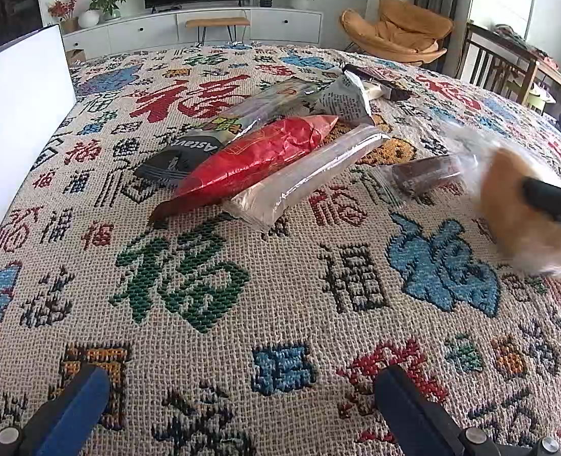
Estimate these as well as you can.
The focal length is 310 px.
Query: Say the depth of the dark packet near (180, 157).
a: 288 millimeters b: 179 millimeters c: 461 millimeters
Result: b: 179 millimeters
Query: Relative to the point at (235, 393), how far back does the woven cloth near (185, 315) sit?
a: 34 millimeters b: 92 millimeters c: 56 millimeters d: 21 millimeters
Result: d: 21 millimeters
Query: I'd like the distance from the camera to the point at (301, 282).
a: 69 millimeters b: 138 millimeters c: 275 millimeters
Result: b: 138 millimeters
